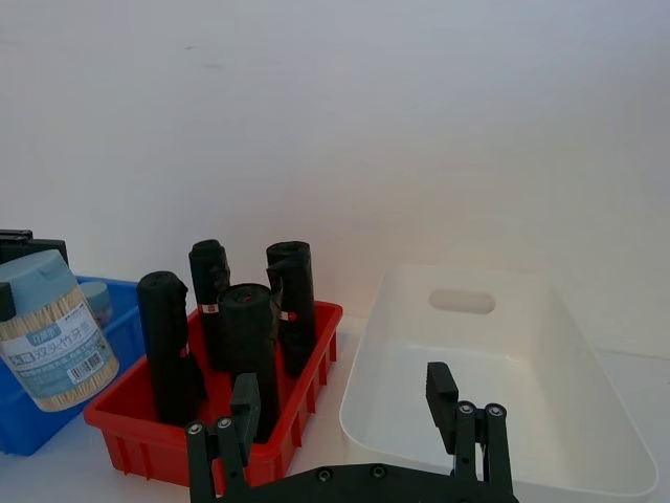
Pixel (x=102, y=243) is at a depth of 715 millimeters.
The distance from pixel (x=26, y=290) to the white box at (x=482, y=389) is 433 millimeters.
The depth of the white box at (x=482, y=389) is 462 millimeters.
Pixel (x=26, y=290) has a depth from the camera of 206 millimeters.
Relative to the camera, pixel (x=141, y=245) sits at a depth of 691 millimeters.
The camera sees pixel (x=381, y=235) at a depth of 563 millimeters.
The distance separating pixel (x=444, y=128) and pixel (x=575, y=99) is roughly 139 millimeters.
Measured from the camera, pixel (x=575, y=99) is 440 millimeters away.
